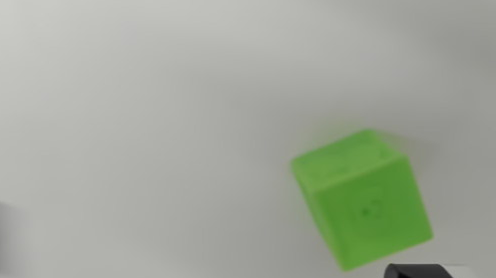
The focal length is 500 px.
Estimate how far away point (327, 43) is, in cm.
30.4
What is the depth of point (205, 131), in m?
0.317
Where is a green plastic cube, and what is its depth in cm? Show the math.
Location: (358, 185)
Edge pixels: (340, 140), (386, 254)
Span in the image = sqrt((386 - 340)^2 + (254 - 140)^2) = 123 px
Real span: about 7.2 cm
Depth = focal length * real span / span in the image = 500 * 7.2 / 123 = 29.3 cm
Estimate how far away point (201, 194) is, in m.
0.329
